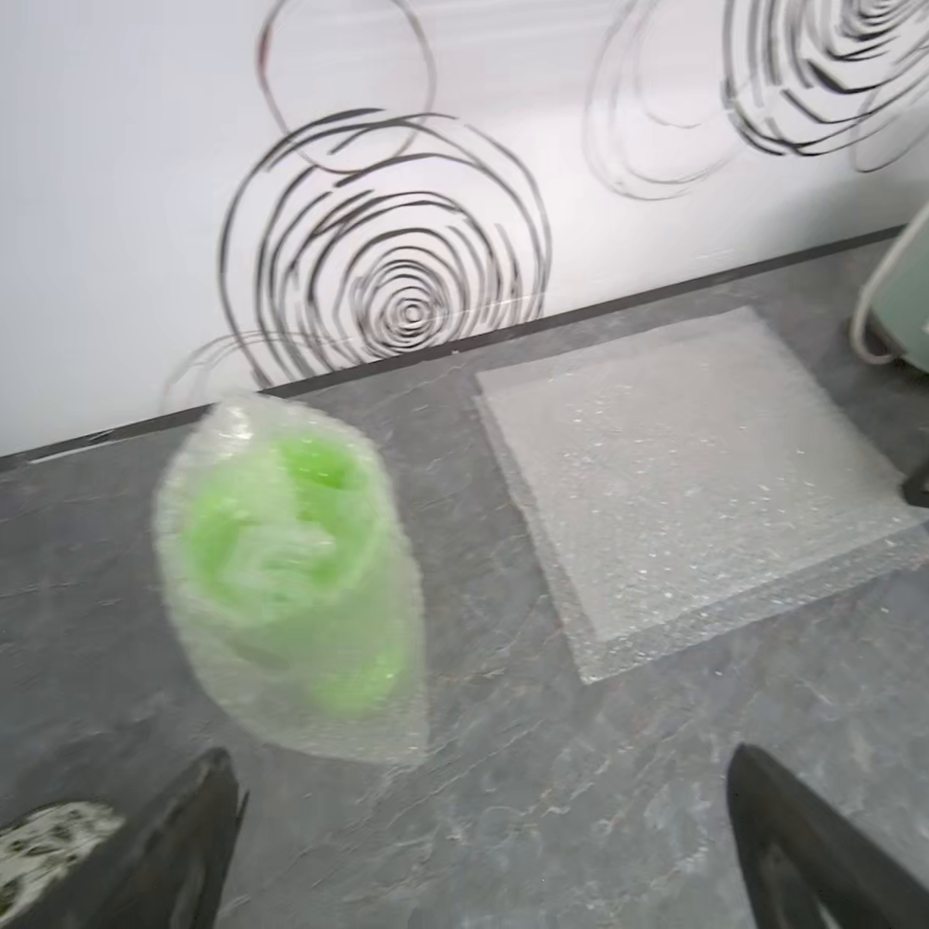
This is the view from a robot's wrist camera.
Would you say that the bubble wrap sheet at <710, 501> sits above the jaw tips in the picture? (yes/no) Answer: Yes.
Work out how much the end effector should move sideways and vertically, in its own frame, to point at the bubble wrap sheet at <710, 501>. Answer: 18.3cm right and 12.1cm down.
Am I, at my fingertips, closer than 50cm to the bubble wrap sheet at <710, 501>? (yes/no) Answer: Yes.
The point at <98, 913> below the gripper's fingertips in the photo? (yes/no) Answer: Yes.
